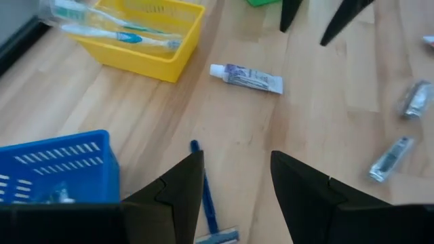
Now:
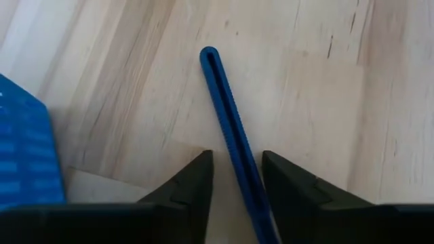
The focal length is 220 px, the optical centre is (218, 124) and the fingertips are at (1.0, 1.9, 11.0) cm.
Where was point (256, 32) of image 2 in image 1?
[217, 133]
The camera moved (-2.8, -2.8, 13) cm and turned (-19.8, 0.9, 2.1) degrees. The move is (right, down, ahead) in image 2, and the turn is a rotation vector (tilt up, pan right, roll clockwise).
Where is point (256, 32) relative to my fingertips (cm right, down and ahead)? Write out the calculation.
Same point in image 1: (217, 133)
Lens distortion: small
Without the rotation = (217, 133) rotated by (19.8, -0.9, -2.1) degrees = (212, 55)
Disparity in x = 212 − 256 = -44 px
Pixels from centre = 212 − 218 = -6 px
Depth = (focal length × move right − pixels from centre × move ahead) / disparity = (220 × (-2.8) − (-6) × 13) / (-44) = (-616 − (-78)) / (-44) = -538 / (-44) = 12.2 cm
Right of the camera = (x − centre x) × depth / focal length = (256 − 218) × 12.2 / 220 = 2.1 cm
Down from the camera = (y − centre y) × depth / focal length = (32 − 124) × 12.2 / 220 = -5.1 cm
Offset = (right, down, depth) − fingertips = (2.1, -5.1, 12.2) − (1.0, 1.9, 11.0) = (1.1, -7.0, 1.2) cm
Between the fingers? no
